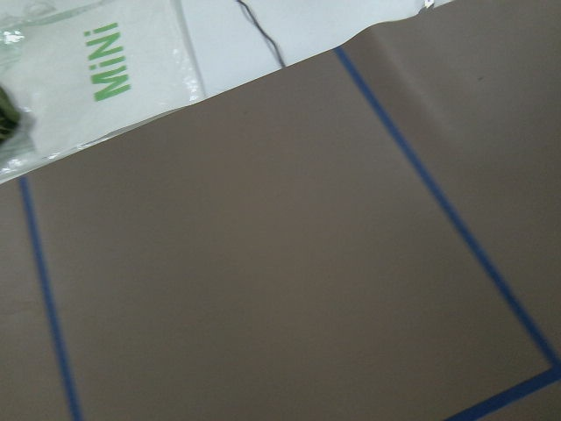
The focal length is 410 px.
Seen from the camera, the surface at <279, 250> lies at a depth of 0.40 meters.
Between the surface at <234, 351> and the surface at <47, 129>, the nearer to the camera turns out to be the surface at <234, 351>.
The distance between the lens and the surface at <52, 224> is 0.45 meters.
